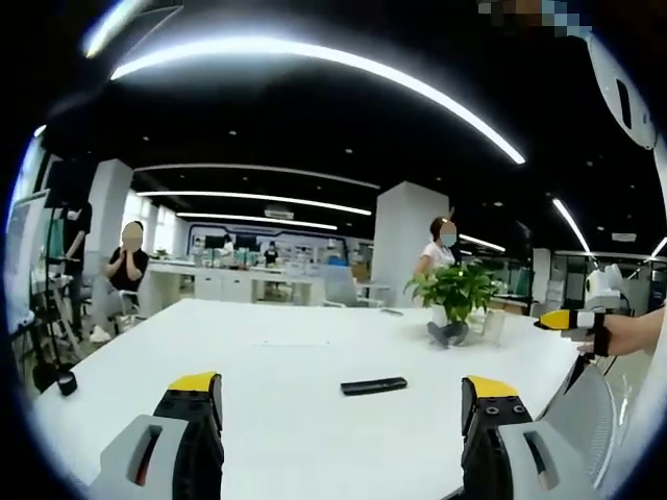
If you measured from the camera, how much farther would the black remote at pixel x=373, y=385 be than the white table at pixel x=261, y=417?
Approx. 13.7 centimeters
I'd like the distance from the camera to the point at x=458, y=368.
Approx. 52.6 centimeters
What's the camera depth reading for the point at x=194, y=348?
Approx. 47.4 centimeters
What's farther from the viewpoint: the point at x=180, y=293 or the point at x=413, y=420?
The point at x=180, y=293
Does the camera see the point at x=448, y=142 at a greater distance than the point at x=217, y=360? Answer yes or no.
Yes
